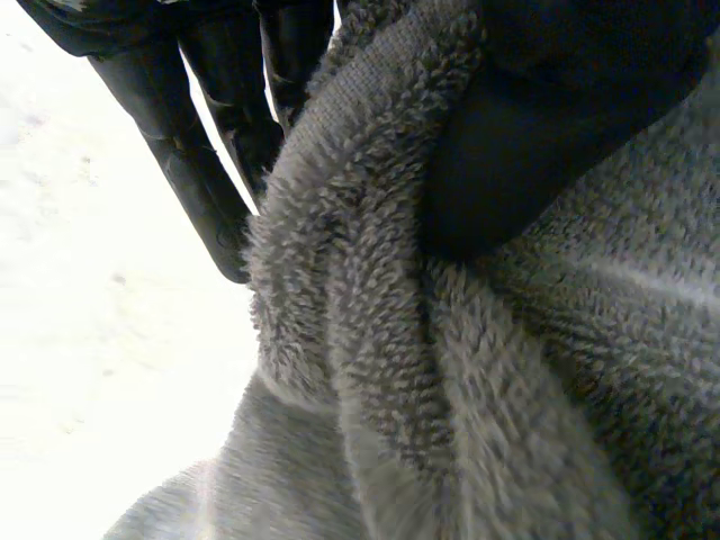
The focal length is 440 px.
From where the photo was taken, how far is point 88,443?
0.404 meters

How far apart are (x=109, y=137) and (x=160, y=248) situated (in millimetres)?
120

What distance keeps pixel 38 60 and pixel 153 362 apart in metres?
0.313

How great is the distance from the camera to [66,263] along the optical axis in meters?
0.431

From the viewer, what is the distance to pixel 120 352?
456 millimetres

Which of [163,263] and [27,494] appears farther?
[163,263]

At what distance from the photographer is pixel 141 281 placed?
1.513 feet

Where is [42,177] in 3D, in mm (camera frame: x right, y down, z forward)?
(-305, -93, 419)

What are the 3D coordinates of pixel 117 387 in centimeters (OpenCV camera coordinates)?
(-25.3, 11.8, 45.5)

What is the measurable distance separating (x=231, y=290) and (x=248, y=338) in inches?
3.52

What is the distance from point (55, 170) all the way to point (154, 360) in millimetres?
212

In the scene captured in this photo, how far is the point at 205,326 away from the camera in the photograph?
48.9 centimetres

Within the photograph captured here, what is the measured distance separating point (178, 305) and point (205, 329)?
39 mm

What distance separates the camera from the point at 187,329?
1.582 ft

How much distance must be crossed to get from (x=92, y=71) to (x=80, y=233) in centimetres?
16.1

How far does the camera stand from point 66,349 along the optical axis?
435 mm

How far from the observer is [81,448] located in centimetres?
40.5

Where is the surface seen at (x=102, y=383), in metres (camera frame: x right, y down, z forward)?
(-0.265, 0.112, 0.450)

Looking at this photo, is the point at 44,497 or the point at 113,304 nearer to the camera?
the point at 44,497

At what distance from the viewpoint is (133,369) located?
46.1cm
